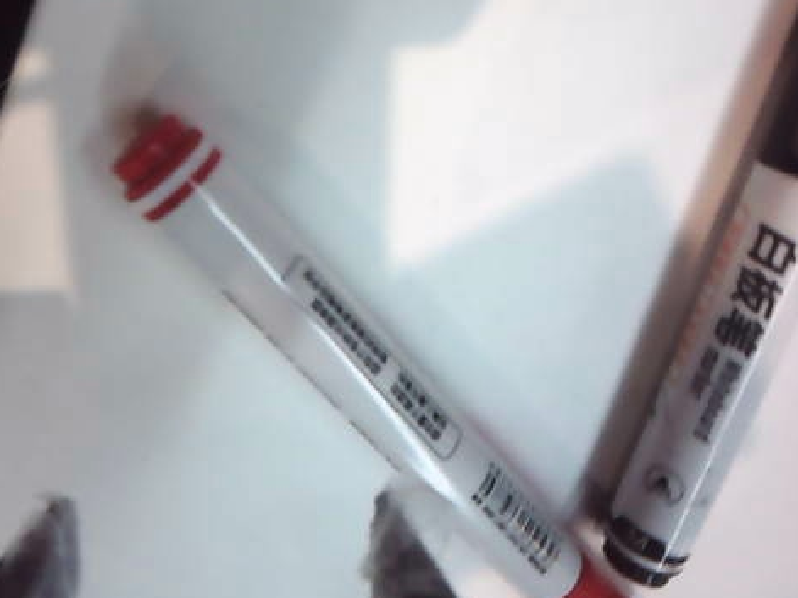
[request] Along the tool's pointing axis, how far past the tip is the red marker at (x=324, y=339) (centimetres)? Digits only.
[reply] 3.3
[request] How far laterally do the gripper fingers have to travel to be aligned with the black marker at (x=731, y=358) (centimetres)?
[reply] 8.3 to the right
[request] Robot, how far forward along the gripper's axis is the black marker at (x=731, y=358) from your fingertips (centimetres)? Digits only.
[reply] 3.9
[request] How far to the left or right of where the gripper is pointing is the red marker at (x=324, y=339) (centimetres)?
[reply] 1.2 to the right
